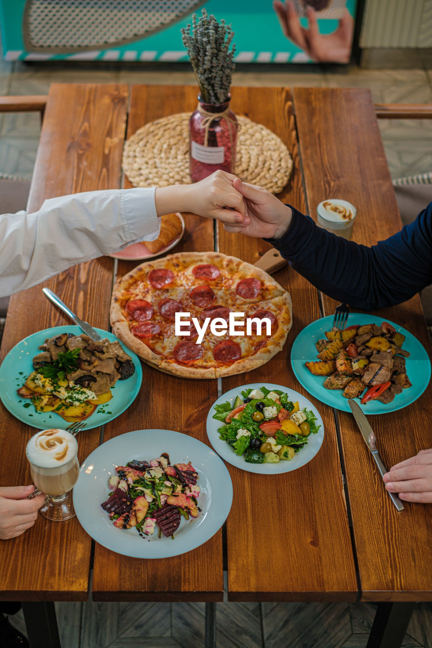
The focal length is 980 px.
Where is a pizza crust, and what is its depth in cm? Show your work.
Location: (233, 275)
Opposite edges: (111, 305), (291, 314)
Apparent size = sqrt((291 - 111)**2 + (314 - 305)**2) = 180 px
True size ~ 33.7 cm
Distance = focal length * true size / apparent size = 980 * 33.7 / 180 = 183.5 cm
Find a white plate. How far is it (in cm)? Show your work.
Location: (150, 450)
Opposite edges: (73, 494), (231, 490)
Apparent size = sqrt((231 - 73)**2 + (494 - 490)**2) = 158 px
True size ~ 25.0 cm
Distance = focal length * true size / apparent size = 980 * 25.0 / 158 = 155.1 cm
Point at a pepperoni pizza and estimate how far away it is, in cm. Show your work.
Location: (203, 304)
Opposite edges: (111, 308), (291, 321)
Apparent size = sqrt((291 - 111)**2 + (321 - 308)**2) = 180 px
True size ~ 33.7 cm
Distance = focal length * true size / apparent size = 980 * 33.7 / 180 = 183.5 cm
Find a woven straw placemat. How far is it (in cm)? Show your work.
Location: (172, 154)
Opposite edges: (124, 152), (291, 159)
Apparent size = sqrt((291 - 124)**2 + (159 - 152)**2) = 167 px
True size ~ 37.4 cm
Distance = focal length * true size / apparent size = 980 * 37.4 / 167 = 219.5 cm
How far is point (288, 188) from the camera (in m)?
2.12
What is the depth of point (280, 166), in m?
2.15
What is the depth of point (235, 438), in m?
1.60
